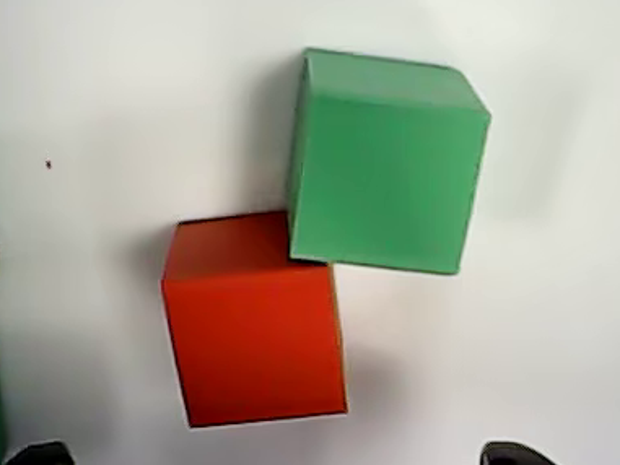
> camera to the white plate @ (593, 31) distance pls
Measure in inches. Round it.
5 inches.
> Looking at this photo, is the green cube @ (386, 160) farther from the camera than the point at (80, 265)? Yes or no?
No.
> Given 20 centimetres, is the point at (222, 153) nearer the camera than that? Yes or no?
Yes.
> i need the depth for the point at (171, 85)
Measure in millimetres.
120 millimetres.
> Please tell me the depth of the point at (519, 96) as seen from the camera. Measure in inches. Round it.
5 inches.
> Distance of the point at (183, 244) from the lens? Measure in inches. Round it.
5 inches.
